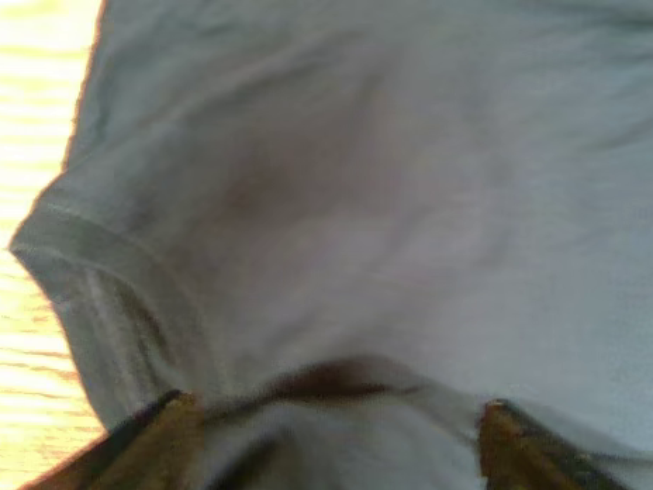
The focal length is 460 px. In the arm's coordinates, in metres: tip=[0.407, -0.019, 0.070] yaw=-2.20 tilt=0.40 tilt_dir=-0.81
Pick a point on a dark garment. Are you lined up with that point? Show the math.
Dark garment: pixel (456, 187)
Where the gripper would land: (322, 333)
Offset right in the picture ≈ 0.048 m
Offset up in the picture ≈ 0.055 m
Picture right, in the arm's axes = (cos(yaw), sin(yaw)) = (cos(-2.20), sin(-2.20)) = (-0.589, -0.808)
Picture up, in the arm's axes = (-sin(yaw), cos(yaw)) = (0.808, -0.589)
Move = offset right × picture right + offset up × picture up = 0.048 × (-0.589, -0.808) + 0.055 × (0.808, -0.589) = (0.016, -0.071) m
New position = tip + move = (0.407, -0.019) + (0.016, -0.071) = (0.423, -0.090) m
Distance to move = √(0.016² + (-0.071)²) = 0.073 m
Lined up (within 0.02 m)? 0.073 ≥ 0.02, so no
